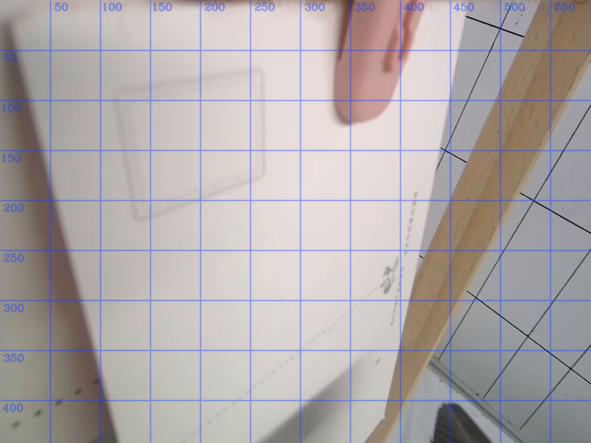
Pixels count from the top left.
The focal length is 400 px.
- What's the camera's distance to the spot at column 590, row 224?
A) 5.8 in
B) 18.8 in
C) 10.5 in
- B)
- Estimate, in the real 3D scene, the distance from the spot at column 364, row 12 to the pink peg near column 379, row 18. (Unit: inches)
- 0.1 in
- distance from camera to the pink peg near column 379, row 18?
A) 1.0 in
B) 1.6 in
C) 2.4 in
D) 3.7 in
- C)
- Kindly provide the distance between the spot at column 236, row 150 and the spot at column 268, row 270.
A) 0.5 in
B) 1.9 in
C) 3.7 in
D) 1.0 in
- D)
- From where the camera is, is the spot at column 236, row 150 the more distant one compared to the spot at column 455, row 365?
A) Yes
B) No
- B)
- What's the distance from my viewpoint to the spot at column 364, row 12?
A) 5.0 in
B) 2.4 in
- B)
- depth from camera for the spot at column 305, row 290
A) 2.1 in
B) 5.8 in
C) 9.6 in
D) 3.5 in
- D)
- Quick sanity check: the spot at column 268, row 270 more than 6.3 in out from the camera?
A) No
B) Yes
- A)
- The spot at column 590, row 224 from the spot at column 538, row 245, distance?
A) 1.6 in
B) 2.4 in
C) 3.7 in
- B)
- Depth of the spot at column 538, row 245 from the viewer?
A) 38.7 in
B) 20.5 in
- B)
